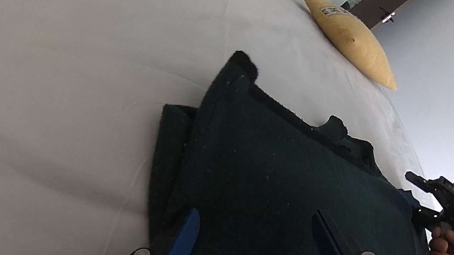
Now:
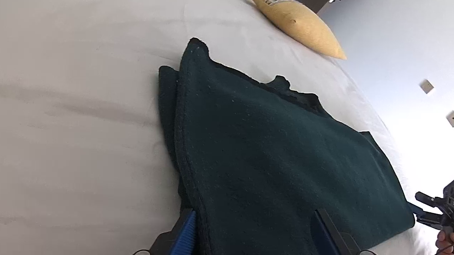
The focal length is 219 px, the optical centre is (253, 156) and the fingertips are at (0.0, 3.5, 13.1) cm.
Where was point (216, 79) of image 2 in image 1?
[250, 124]
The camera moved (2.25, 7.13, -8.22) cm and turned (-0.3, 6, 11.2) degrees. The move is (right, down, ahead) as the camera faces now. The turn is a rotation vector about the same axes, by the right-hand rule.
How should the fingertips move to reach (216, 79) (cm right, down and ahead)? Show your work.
Same point in image 1: (250, 124)
Lens distortion: too large to triangulate
Depth ≈ 25.2 cm
Right of the camera ≈ -4.5 cm
Down from the camera ≈ -9.4 cm
From the fingertips = (right, down, depth) - fingertips = (-4.5, -9.4, 25.2) - (0.0, 3.5, 13.1) = (-4.5, -12.9, 12.1) cm
Between the fingers? no
